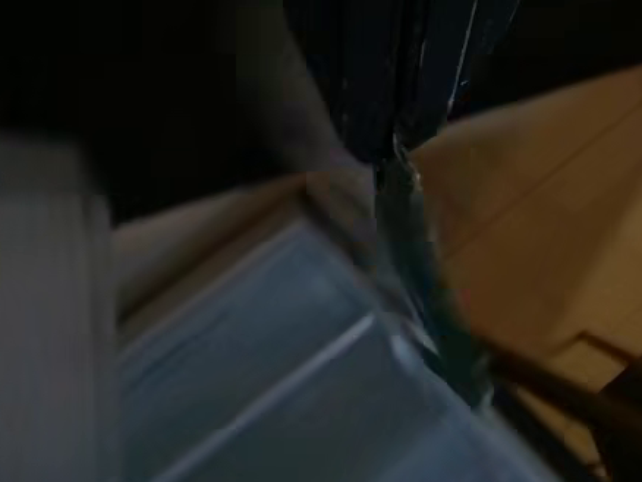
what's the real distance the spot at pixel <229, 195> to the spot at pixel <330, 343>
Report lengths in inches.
11.6

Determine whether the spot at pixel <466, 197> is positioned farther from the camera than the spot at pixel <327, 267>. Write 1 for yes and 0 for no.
1

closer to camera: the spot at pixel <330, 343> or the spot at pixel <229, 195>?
spot at pixel <330, 343>

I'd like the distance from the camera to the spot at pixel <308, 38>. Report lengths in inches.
3.0

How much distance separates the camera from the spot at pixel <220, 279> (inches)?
31.4

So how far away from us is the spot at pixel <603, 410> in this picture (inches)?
29.3

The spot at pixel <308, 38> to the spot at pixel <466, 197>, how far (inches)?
37.8

